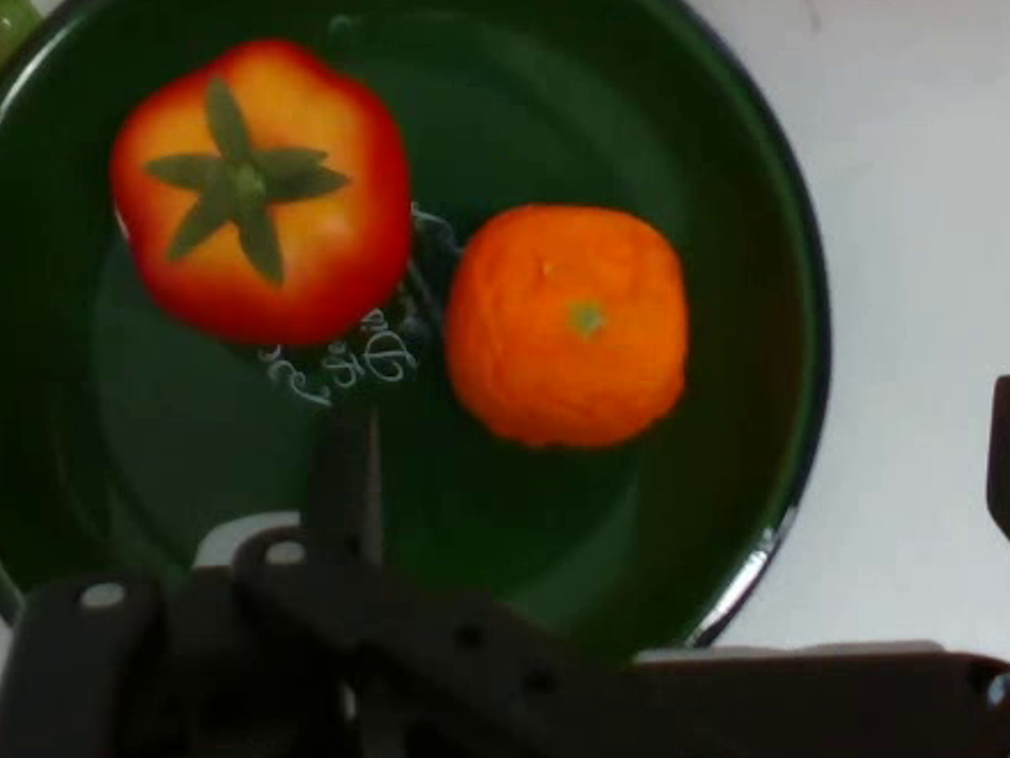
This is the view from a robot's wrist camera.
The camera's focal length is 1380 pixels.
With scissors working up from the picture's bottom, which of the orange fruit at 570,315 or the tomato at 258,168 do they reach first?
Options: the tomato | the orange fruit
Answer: the orange fruit
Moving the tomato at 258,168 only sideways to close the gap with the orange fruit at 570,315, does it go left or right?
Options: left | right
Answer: right
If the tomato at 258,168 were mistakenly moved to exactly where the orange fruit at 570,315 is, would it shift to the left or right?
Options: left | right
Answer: right
